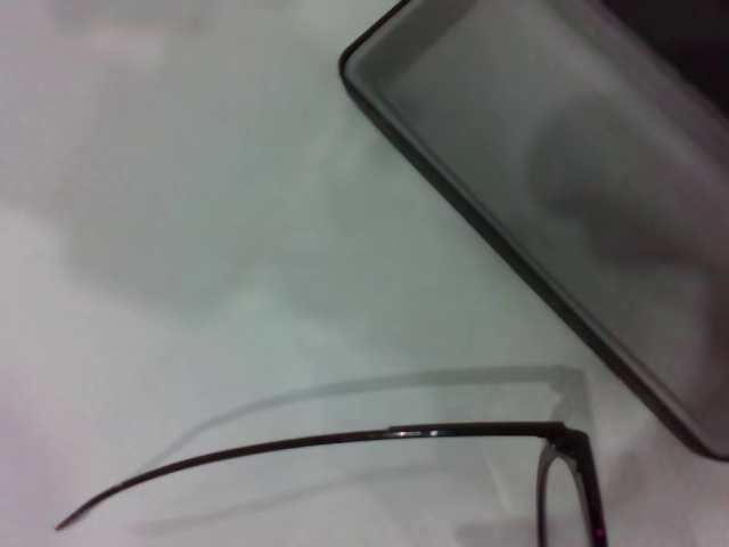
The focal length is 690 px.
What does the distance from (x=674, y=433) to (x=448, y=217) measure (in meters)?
0.083

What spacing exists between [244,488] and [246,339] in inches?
1.60

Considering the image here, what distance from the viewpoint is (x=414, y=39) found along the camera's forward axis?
0.665 ft

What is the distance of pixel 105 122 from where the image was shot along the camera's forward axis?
0.210 meters

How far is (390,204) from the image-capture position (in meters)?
0.198

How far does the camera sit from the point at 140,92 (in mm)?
211

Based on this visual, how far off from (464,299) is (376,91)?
0.065 meters

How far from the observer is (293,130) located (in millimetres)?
204

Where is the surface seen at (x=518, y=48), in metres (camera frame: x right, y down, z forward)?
(0.042, -0.066, 0.201)

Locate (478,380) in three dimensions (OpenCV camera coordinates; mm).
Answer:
(29, 29, 188)

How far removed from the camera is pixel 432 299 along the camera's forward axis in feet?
0.633

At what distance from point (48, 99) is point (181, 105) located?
0.042m

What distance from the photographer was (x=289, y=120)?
205mm

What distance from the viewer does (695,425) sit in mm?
181

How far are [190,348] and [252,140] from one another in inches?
2.49

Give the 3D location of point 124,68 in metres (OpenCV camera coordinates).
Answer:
(-0.075, -0.063, 0.212)

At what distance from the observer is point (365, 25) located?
0.677 ft

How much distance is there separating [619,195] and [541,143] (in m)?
0.026
